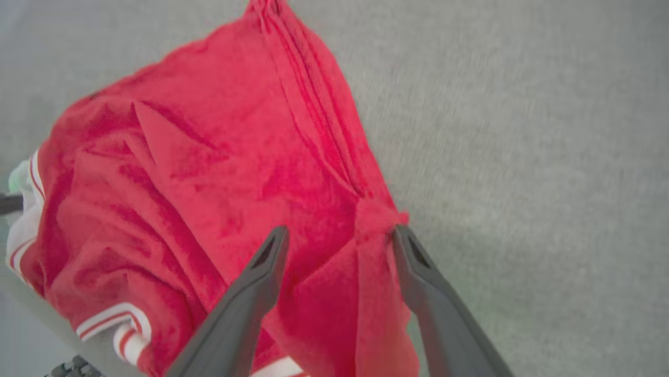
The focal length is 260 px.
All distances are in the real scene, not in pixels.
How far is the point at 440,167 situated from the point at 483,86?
71 millimetres

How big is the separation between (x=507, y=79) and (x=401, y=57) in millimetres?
78

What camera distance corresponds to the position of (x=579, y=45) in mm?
181

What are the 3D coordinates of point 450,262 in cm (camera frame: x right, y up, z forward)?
(7.2, -4.4, 15.6)

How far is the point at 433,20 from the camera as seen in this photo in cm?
20.8

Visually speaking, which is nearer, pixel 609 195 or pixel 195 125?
pixel 609 195

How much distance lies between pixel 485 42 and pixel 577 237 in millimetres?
150

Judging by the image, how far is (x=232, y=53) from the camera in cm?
21.9

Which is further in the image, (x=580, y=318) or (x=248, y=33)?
(x=248, y=33)

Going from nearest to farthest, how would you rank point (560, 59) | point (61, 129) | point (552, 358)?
point (552, 358)
point (560, 59)
point (61, 129)

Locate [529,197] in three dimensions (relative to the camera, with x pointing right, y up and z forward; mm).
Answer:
(121, -5, 157)

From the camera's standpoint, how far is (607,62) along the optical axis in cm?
17.4

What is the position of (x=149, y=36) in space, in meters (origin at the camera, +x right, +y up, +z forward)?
(-0.194, 0.162, 0.269)

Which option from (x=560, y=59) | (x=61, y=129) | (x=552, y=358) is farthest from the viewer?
(x=61, y=129)

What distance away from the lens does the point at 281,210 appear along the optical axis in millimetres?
190

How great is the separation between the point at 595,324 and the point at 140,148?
1.121ft

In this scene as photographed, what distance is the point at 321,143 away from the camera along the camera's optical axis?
0.620ft

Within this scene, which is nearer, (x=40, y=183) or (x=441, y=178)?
(x=441, y=178)

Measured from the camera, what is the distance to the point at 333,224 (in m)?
0.18

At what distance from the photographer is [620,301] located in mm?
135

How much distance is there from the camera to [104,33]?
29.3cm

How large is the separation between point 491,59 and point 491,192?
10.3cm

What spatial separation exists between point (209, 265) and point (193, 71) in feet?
0.55
